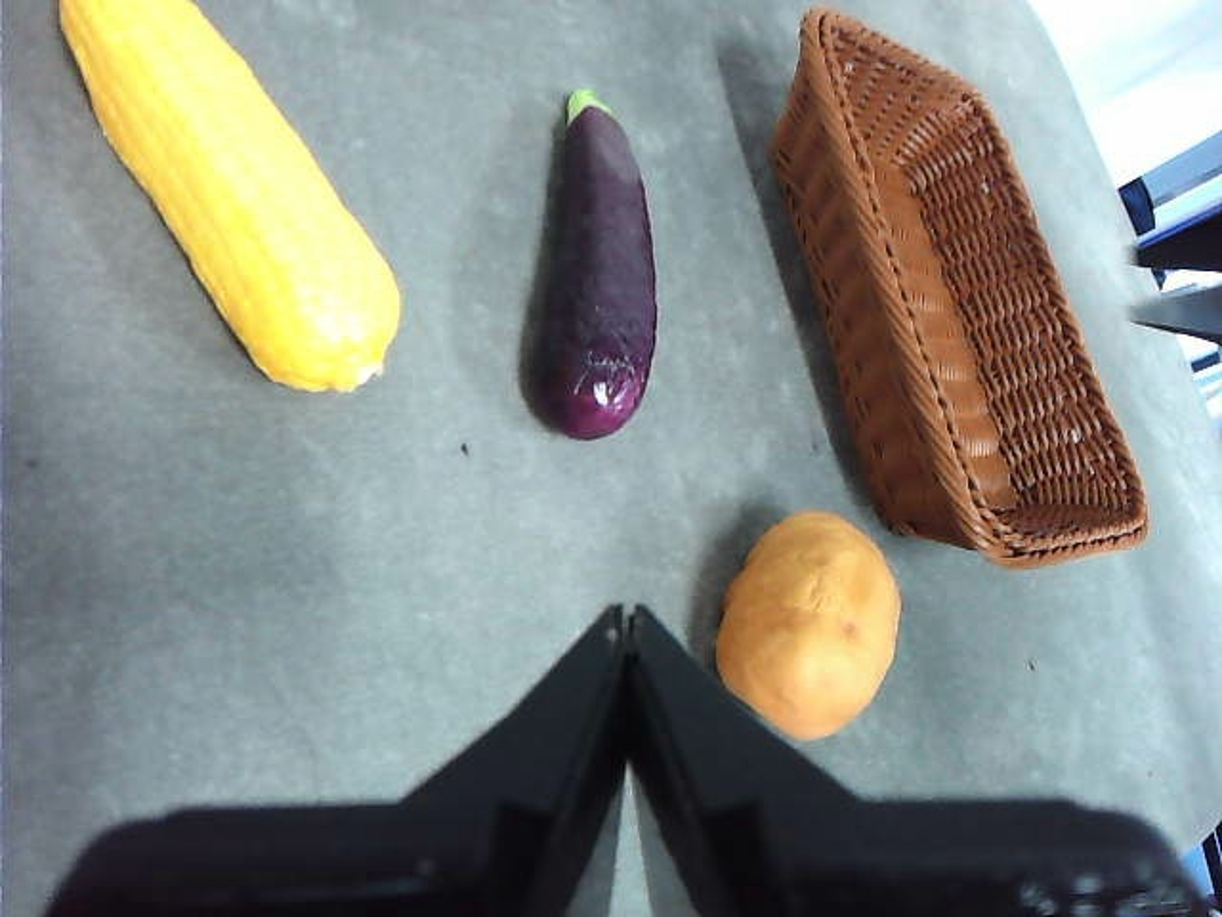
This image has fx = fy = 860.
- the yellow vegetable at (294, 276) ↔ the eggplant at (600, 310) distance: 10.8 cm.
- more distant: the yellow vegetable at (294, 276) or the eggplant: The eggplant.
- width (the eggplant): 3.9 cm.
